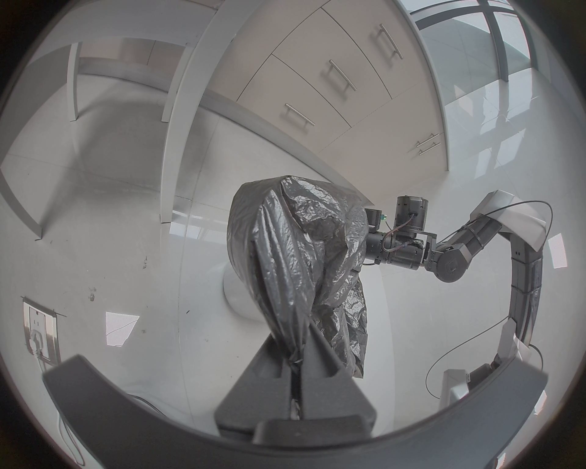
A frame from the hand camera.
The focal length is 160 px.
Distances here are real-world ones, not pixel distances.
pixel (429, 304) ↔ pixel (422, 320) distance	11.5 cm.
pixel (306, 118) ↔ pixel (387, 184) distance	78.5 cm.
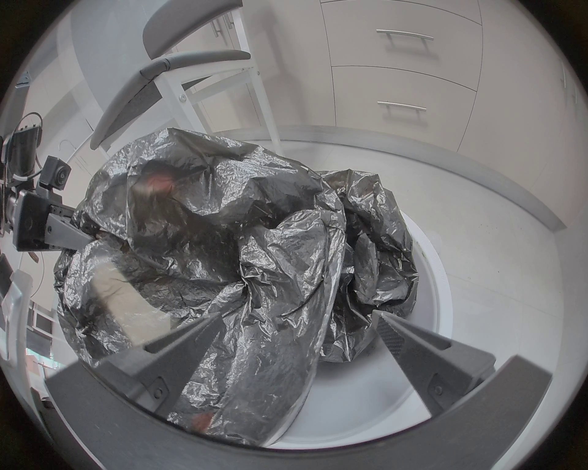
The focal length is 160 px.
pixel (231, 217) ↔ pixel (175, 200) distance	4.4 cm.
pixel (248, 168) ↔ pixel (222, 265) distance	8.0 cm.
